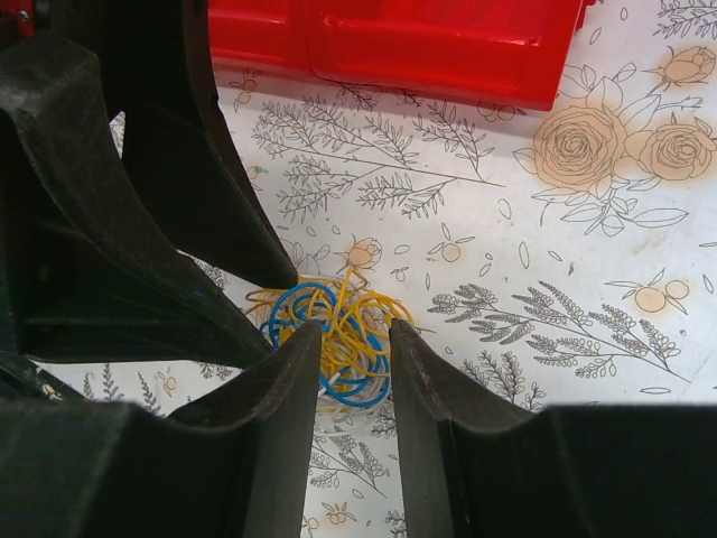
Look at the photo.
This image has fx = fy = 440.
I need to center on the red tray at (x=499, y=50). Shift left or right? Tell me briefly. Easy: right.
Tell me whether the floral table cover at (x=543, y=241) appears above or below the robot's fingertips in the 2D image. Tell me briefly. The floral table cover at (x=543, y=241) appears above the robot's fingertips in the 2D image.
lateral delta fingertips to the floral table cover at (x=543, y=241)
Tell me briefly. Something like 88mm right.
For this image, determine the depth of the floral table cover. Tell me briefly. Close to 207mm.
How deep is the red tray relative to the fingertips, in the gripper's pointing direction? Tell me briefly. 108mm in the pointing direction.
